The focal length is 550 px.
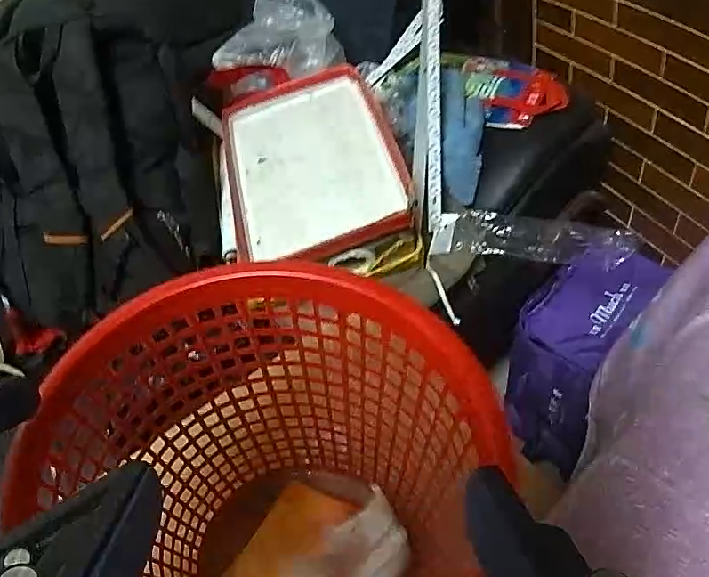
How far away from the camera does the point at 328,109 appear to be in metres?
0.739

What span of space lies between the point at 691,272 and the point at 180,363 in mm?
423

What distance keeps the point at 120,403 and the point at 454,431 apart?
0.533ft

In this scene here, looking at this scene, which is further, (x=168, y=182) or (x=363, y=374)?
(x=168, y=182)

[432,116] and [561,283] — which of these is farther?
[561,283]

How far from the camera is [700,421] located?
0.210 metres

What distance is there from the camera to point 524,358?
2.818 feet

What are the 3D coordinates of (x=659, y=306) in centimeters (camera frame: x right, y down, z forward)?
(28.1, 1.2, 44.6)

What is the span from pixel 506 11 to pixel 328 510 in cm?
101.7

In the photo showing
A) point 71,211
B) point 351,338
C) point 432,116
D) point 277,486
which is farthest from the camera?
point 432,116

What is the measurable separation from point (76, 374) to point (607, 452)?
0.246 m

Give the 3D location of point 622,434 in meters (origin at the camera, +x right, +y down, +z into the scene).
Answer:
(0.125, 0.065, 0.225)

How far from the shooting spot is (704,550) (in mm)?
170

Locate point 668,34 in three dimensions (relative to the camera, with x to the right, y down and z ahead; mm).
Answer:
(489, -397, 676)

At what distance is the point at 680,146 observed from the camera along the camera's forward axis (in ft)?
2.504

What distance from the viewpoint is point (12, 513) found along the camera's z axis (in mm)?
187

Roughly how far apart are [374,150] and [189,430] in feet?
1.593

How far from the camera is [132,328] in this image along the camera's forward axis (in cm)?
23.9

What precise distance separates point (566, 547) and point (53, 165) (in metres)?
0.713

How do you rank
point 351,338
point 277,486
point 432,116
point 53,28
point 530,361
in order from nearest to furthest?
point 351,338 < point 277,486 < point 53,28 < point 432,116 < point 530,361

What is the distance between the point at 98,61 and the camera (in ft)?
1.902

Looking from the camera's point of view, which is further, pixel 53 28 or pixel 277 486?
pixel 53 28

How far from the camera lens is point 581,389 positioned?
2.576ft
